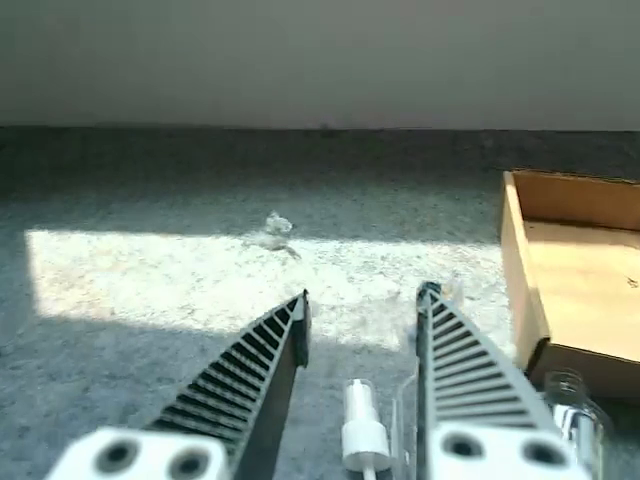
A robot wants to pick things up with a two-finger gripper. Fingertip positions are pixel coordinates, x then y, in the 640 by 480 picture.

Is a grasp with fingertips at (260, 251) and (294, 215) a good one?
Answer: Yes

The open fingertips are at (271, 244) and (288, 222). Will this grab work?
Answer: Yes

